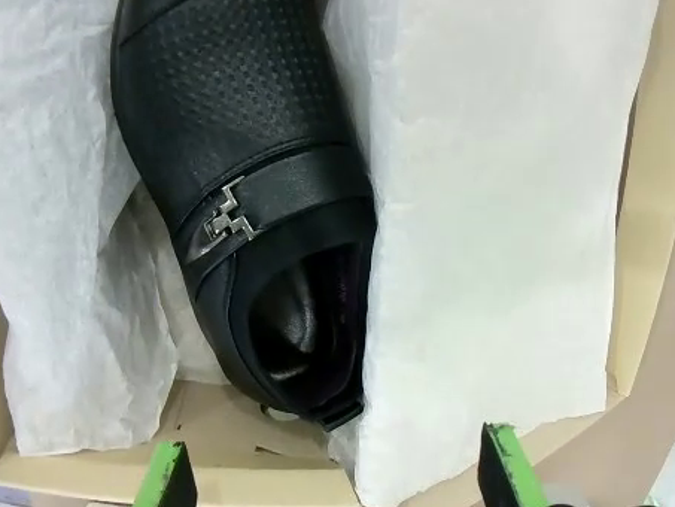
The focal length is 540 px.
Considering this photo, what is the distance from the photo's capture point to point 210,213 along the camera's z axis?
216 mm

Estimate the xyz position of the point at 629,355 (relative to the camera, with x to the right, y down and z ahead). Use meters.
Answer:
(0.204, 0.070, 0.339)

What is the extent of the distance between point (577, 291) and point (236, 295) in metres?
0.215

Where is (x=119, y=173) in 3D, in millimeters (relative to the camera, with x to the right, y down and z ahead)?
(-100, -37, 236)

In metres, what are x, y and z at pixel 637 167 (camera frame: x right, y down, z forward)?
(0.192, -0.056, 0.311)

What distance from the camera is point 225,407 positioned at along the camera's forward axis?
0.323 m

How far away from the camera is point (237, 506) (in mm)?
249

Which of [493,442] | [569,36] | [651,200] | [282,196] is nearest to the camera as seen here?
[493,442]

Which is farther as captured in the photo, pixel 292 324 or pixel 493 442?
pixel 292 324

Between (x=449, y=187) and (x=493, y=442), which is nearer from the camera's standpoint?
(x=493, y=442)

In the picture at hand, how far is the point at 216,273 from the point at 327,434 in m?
0.125

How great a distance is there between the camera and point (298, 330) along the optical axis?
9.84 inches

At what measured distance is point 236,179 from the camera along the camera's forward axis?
0.212 metres

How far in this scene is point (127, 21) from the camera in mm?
207

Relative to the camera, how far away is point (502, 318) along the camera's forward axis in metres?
0.268

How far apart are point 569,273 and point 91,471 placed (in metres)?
0.299

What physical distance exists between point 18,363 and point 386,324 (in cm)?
18.5

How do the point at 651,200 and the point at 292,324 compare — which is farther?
the point at 651,200

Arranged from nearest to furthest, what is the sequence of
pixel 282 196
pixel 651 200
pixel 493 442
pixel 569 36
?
pixel 493 442, pixel 282 196, pixel 569 36, pixel 651 200

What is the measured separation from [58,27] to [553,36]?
0.221 meters

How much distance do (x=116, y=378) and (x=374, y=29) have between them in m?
0.207

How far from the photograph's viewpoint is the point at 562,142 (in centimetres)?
25.7

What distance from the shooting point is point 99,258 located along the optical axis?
0.809 feet
